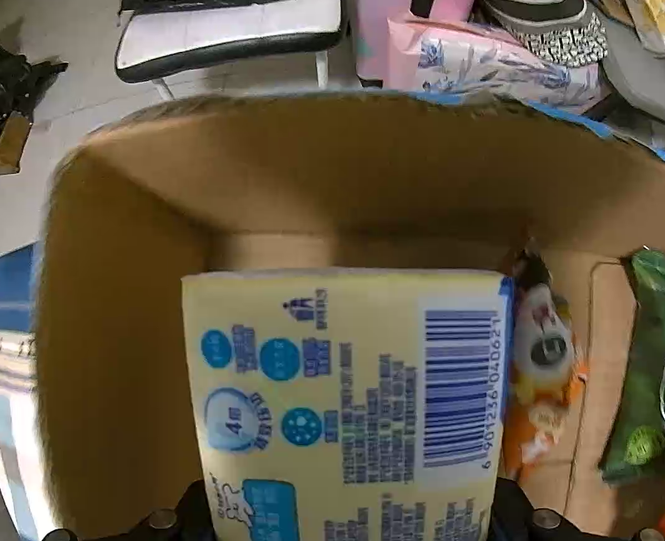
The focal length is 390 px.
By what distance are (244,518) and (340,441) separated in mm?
29

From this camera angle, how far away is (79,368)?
89mm

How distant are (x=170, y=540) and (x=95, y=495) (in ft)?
0.148

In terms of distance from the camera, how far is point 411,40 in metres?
0.613

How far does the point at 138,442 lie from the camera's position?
112 millimetres

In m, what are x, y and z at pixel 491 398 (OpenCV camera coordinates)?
(0.031, 0.024, 0.067)

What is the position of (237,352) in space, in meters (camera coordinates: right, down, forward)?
(-0.017, 0.015, 0.067)

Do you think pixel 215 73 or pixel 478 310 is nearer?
pixel 478 310

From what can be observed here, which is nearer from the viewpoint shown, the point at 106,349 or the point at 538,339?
the point at 106,349

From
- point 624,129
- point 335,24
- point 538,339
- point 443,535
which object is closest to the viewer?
point 443,535

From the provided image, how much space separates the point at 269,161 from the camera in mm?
108

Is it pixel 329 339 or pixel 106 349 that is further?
pixel 106 349

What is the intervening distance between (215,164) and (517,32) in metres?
0.779

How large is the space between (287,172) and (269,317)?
0.204ft

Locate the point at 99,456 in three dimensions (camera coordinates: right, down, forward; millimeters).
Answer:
(-72, 52, 91)

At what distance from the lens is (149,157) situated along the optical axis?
0.319ft

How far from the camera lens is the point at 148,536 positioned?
0.060 meters

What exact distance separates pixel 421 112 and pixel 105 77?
1432mm

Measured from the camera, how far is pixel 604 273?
17.4 centimetres

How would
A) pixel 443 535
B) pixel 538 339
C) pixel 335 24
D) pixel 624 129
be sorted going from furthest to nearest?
pixel 624 129, pixel 335 24, pixel 538 339, pixel 443 535

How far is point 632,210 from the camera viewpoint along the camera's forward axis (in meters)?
0.112

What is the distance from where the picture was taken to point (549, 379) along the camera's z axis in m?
0.119

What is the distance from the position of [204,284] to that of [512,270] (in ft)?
0.374
